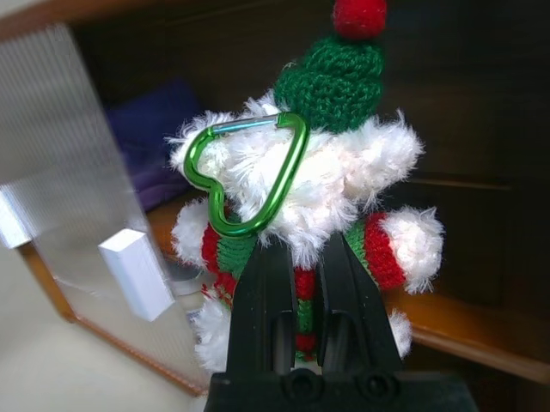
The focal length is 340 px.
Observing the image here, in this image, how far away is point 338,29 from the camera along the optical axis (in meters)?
0.090

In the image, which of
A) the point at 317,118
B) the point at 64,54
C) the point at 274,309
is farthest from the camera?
the point at 64,54

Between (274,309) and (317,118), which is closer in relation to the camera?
(274,309)

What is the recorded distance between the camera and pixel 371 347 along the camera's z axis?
0.066 meters

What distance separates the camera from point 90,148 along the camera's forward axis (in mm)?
207

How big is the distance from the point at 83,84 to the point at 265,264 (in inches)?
6.48

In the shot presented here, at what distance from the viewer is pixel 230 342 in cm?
6.7

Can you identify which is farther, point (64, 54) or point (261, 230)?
point (64, 54)

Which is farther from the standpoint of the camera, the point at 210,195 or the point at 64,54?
the point at 64,54

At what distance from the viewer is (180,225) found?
0.119 m

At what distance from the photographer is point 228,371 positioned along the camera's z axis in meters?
0.063

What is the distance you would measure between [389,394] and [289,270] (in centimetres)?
3.3

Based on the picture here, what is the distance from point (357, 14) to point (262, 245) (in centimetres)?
6.3

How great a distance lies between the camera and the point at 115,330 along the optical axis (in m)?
0.349

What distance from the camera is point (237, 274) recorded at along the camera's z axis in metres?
0.102

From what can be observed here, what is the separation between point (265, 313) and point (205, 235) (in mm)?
44

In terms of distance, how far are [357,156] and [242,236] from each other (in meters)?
0.040

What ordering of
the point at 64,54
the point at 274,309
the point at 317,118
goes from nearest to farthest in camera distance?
the point at 274,309 → the point at 317,118 → the point at 64,54

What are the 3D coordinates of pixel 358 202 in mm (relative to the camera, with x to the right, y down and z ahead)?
(27, -1, 103)

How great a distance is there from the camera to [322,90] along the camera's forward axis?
9.3 centimetres

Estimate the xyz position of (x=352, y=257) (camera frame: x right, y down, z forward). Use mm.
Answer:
(21, 13, 85)

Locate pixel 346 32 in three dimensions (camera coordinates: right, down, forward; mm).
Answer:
(20, -46, 89)

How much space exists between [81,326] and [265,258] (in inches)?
15.75
